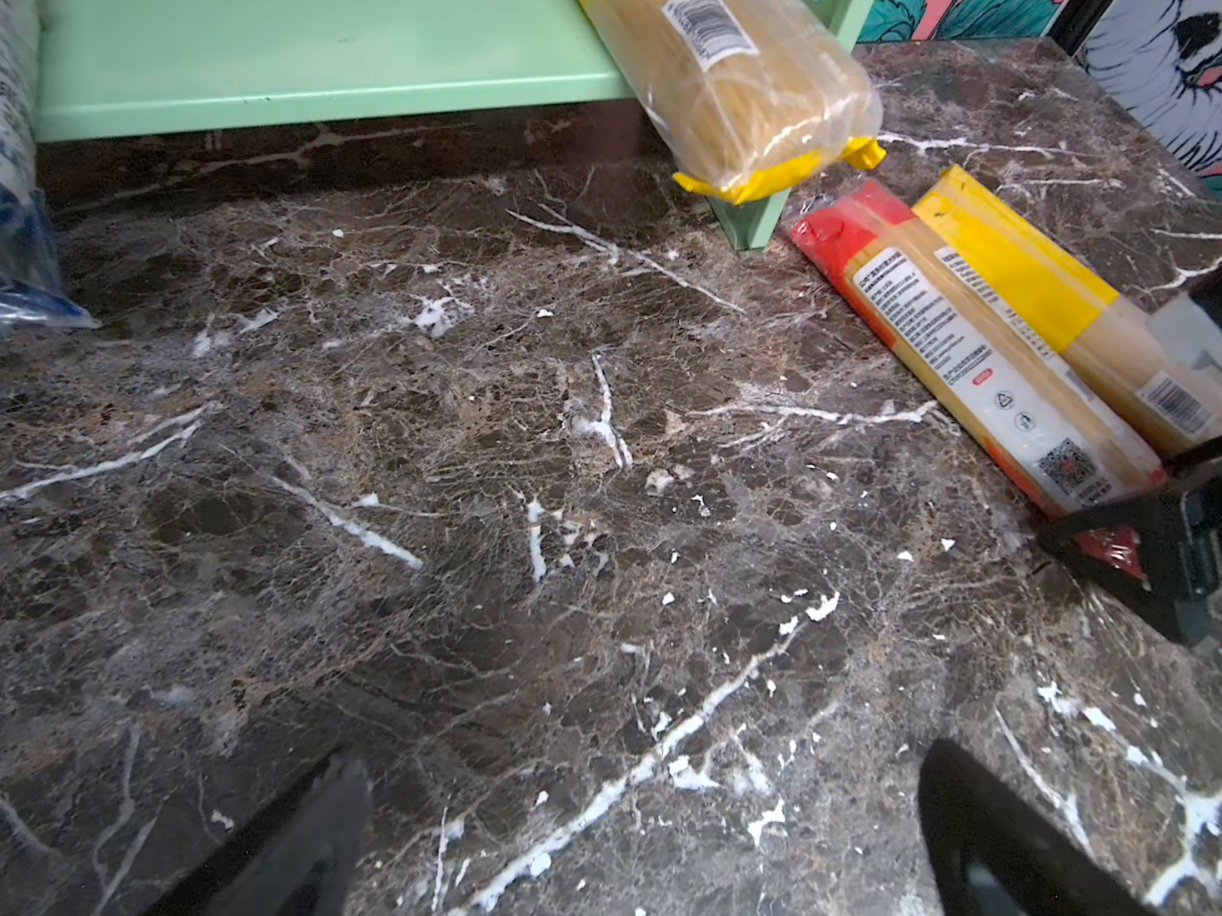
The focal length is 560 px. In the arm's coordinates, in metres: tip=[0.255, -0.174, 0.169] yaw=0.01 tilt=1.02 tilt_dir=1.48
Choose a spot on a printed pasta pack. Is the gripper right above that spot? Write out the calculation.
Printed pasta pack: pixel (758, 98)
Where the gripper would land: (572, 799)
Offset right in the image ≈ 0.044 m
Offset up in the image ≈ 0.196 m
Image right, in the arm's axes = (cos(yaw), sin(yaw)) = (cos(0.01), sin(0.01)) = (1.000, 0.010)
Image up, in the arm's axes = (-sin(yaw), cos(yaw)) = (-0.010, 1.000)
Move = offset right · image right + offset up · image up = 0.044 · (1.000, 0.010) + 0.196 · (-0.010, 1.000) = (0.042, 0.196) m
New position = tip + move = (0.255, -0.174) + (0.042, 0.196) = (0.297, 0.022) m
Length of the move = √(0.042² + 0.196²) = 0.200 m
Lined up (within 0.02 m)? 0.200 ≥ 0.02, so no
